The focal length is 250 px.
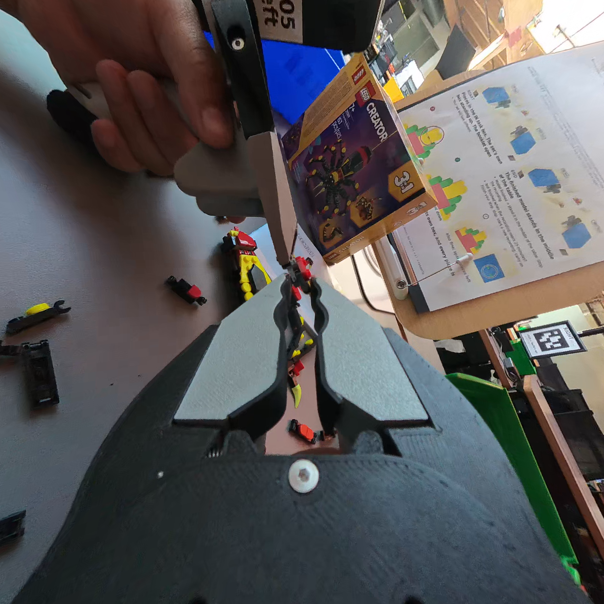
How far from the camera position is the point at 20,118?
14.2 centimetres

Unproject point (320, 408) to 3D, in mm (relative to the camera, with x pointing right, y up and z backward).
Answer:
(6, -33, -79)

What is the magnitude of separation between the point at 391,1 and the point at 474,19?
632.3cm

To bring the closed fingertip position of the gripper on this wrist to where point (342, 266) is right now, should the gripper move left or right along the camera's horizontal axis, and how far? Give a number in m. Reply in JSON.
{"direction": "right", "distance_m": 0.059}

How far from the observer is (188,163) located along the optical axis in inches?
5.33

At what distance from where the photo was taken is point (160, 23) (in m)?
0.12

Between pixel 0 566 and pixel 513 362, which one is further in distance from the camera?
pixel 513 362

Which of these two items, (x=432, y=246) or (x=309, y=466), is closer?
(x=309, y=466)

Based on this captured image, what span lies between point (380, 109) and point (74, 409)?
13.84 inches

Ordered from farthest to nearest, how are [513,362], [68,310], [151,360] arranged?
[513,362]
[151,360]
[68,310]

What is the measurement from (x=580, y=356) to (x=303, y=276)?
21.568 feet

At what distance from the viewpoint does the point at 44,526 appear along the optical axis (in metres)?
0.10

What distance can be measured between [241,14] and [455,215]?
309mm

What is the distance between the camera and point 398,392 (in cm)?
7.1

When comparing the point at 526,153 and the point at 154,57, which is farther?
the point at 526,153

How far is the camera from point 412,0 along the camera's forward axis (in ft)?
15.98

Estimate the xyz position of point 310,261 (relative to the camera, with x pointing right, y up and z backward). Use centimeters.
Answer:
(1.0, 4.8, -30.2)

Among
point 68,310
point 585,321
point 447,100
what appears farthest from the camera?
point 585,321

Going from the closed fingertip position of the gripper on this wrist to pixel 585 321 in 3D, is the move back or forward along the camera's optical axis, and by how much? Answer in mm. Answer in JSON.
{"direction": "forward", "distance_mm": 4320}

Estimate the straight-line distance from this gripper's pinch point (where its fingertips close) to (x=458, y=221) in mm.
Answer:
275

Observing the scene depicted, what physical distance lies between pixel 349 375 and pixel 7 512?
13.6 cm

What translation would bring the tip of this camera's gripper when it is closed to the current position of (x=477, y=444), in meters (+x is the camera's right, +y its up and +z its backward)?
(0.041, -0.047, 0.094)

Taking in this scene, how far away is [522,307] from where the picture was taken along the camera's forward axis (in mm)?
292

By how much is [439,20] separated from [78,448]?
764.2cm

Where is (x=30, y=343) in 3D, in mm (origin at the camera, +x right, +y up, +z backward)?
(-121, -18, -113)

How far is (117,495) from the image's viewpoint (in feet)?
0.16

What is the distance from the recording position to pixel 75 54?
133 millimetres
